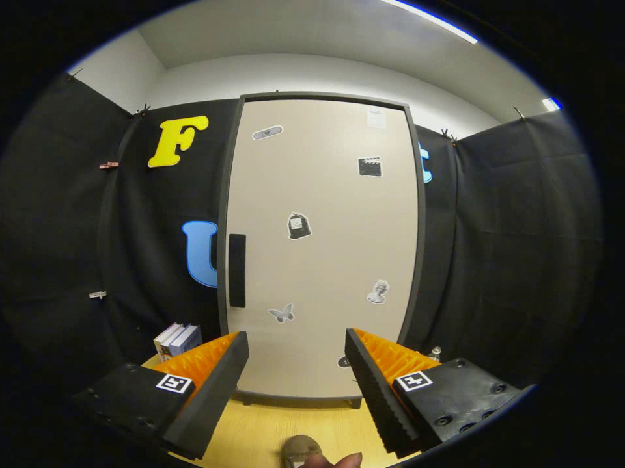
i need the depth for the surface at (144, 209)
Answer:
73.8 centimetres
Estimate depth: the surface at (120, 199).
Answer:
70.1 centimetres
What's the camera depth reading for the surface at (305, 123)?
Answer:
36.3 centimetres
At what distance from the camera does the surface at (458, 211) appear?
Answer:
92.9 centimetres
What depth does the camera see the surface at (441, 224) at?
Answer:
100.8 centimetres
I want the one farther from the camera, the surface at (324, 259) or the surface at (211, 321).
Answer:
the surface at (211, 321)
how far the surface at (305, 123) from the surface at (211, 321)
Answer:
89.3 centimetres
